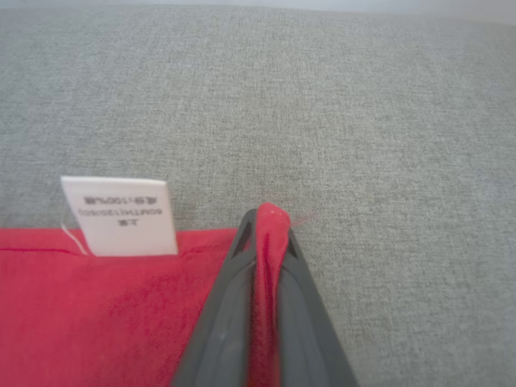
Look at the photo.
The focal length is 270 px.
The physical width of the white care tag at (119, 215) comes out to 2.7 cm.
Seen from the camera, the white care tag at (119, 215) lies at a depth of 7.7 cm.
